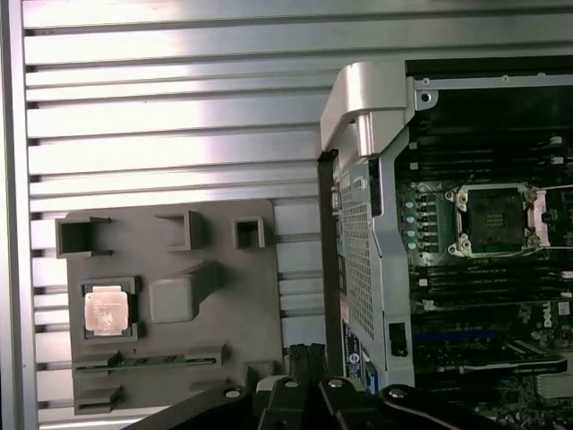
distance camera to the spot at (x=127, y=317): 35.2 cm
distance camera to the spot at (x=252, y=43): 38.4 cm
the spot at (x=512, y=374) distance to camera: 29.4 cm
depth reading for the spot at (x=269, y=71): 38.3 cm
camera range to the spot at (x=413, y=285): 35.9 cm
viewer distance to the spot at (x=186, y=214): 33.3 cm
depth to the spot at (x=68, y=390): 37.0 cm
the spot at (x=269, y=71) → the spot at (x=512, y=374) length: 36.8 cm
